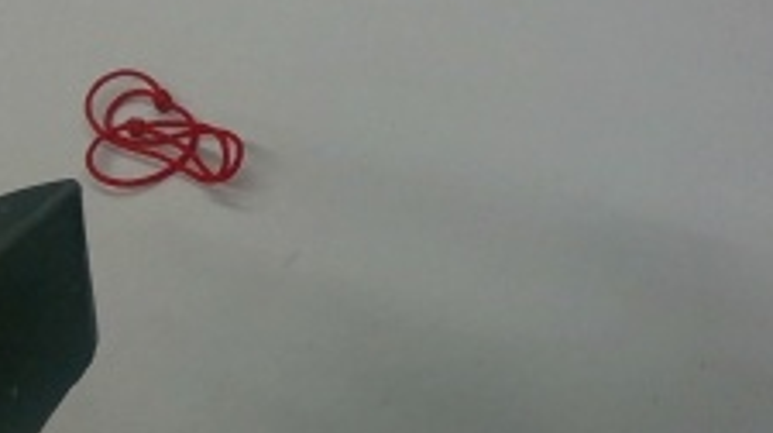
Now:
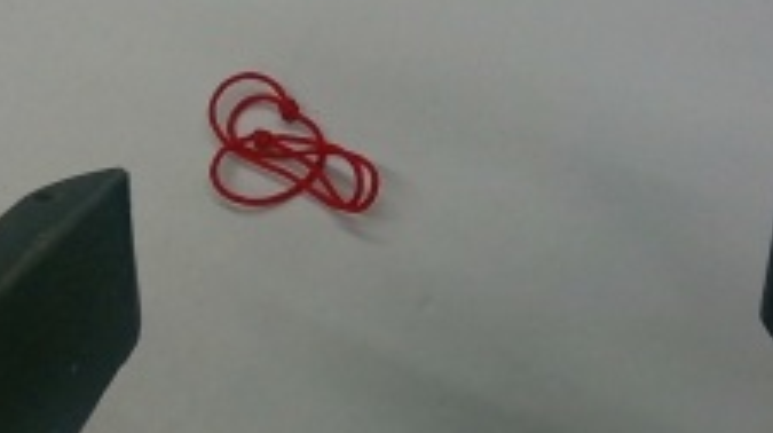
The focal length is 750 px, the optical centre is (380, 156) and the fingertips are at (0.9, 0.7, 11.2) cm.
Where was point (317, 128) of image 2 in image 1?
[188, 113]
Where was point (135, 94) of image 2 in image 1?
[15, 98]
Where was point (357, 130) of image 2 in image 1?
[226, 111]
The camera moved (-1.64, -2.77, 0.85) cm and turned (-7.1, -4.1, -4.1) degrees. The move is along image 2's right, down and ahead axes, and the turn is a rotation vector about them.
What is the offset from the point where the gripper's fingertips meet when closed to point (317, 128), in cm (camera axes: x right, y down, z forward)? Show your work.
Match in image 1: (188, 113)
Lens distortion: small
With the camera's turn undone = (188, 113) rotated by (7.1, 4.1, 4.1) degrees = (249, 8)
Disparity in y = 8 − 128 = -120 px
Pixels from centre = 8 − 156 = -148 px
Depth = (focal length × move down − pixels from centre × move ahead) / disparity = (750 × (-2.77) − (-148) × 0.85) / (-120) = (-2077.5 − (-125.8)) / (-120) = -1951.7 / (-120) = 16.3 cm
Right of the camera = (x − centre x) × depth / focal length = (317 − 380) × 16.3 / 750 = -1.4 cm
Down from the camera = (y − centre y) × depth / focal length = (128 − 156) × 16.3 / 750 = -0.6 cm
From the fingertips = (right, down, depth) − fingertips = (-1.4, -0.6, 16.3) − (0.9, 0.7, 11.2) = (-2.3, -1.3, 5.1) cm
Would the fingertips close on that exact spot? no
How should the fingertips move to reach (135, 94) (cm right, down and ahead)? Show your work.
Match in image 1: (15, 98)
Lens distortion: small
With the camera's turn undone = (15, 98) rotated by (7.1, 4.1, 4.1) degrees = (81, -17)
Disparity in y = -17 − 94 = -111 px
Pixels from centre = -17 − 156 = -173 px
Depth = (focal length × move down − pixels from centre × move ahead) / disparity = (750 × (-2.77) − (-173) × 0.85) / (-111) = (-2077.5 − (-147.05)) / (-111) = -1930.45 / (-111) = 17.4 cm
Right of the camera = (x − centre x) × depth / focal length = (135 − 380) × 17.4 / 750 = -5.7 cm
Down from the camera = (y − centre y) × depth / focal length = (94 − 156) × 17.4 / 750 = -1.4 cm
From the fingertips = (right, down, depth) − fingertips = (-5.7, -1.4, 17.4) − (0.9, 0.7, 11.2) = (-6.6, -2.1, 6.2) cm
Would the fingertips close on that exact spot? no
